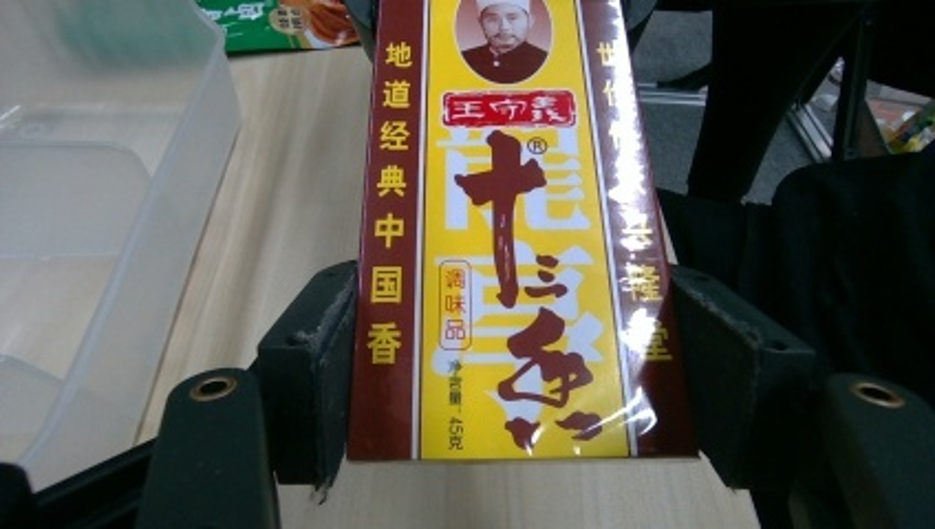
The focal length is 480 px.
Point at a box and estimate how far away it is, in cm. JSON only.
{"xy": [517, 353], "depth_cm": 8.0}
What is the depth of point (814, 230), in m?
0.29
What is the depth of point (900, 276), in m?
0.24
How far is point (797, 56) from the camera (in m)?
0.34
